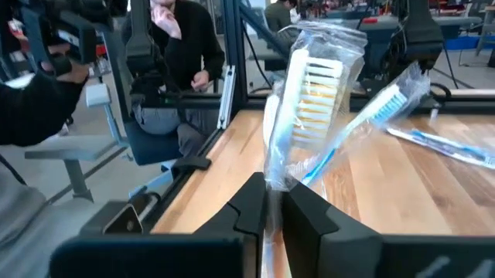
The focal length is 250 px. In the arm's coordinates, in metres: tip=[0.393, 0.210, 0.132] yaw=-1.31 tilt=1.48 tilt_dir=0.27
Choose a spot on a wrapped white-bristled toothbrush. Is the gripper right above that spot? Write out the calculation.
Wrapped white-bristled toothbrush: at (297, 108)
Where the gripper would land: below the image
Gap right in the image ≈ 0.011 m
Gap up in the image ≈ -0.005 m (as if seen from straight overhead; perspective puts the point's pixel above the landing spot)
Image right, in the arm's axes = (cos(yaw), sin(yaw)) = (cos(-1.31), sin(-1.31)) = (0.258, -0.966)
Image up, in the arm's axes = (-sin(yaw), cos(yaw)) = (0.966, 0.258)
Move = gap right × image right + gap up × image up = 0.011 × (0.258, -0.966) + (-0.005) × (0.966, 0.258) = (-0.002, -0.012) m
Goal = tip + move = (0.393, 0.210) + (-0.002, -0.012) = (0.391, 0.198) m
Length of the move = √((-0.002)² + (-0.012)²) = 0.012 m
Lined up (within 0.02 m)? 0.012 < 0.02, so yes
